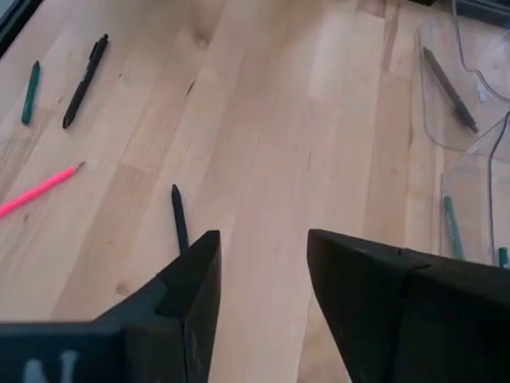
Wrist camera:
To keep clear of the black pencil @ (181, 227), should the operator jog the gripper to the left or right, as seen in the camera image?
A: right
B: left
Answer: A
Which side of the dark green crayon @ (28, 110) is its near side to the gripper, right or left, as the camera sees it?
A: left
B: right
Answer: B
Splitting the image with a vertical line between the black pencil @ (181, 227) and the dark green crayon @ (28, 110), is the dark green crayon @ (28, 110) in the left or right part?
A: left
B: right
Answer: A
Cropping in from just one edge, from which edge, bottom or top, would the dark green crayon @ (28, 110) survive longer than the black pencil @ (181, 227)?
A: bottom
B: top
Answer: A
